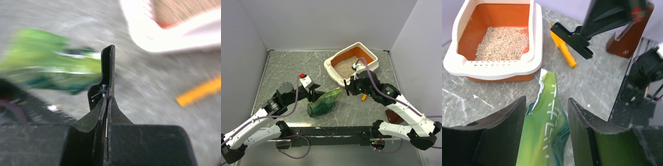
<question>Estimate how far from the lens the bag at x=52, y=62 is.
Options: 246 millimeters | 413 millimeters</question>
<answer>246 millimeters</answer>
<question>Which sits further from the lens, the box at x=165, y=34 or the spot at x=190, y=115?
Options: the spot at x=190, y=115 | the box at x=165, y=34</question>
<answer>the spot at x=190, y=115</answer>
<question>What depth does the camera see the spot at x=175, y=103 at?
Options: 376 millimeters | 183 millimeters</question>
<answer>376 millimeters</answer>
<question>The spot at x=99, y=46 vs the spot at x=71, y=71: how much deeper into the scene is the first?
Options: 671 millimeters | 345 millimeters | 178 millimeters | 1303 millimeters</question>
<answer>178 millimeters</answer>
<question>Is the spot at x=187, y=77 more remote from the camera than the spot at x=54, y=41?
Options: No | Yes</question>
<answer>Yes</answer>
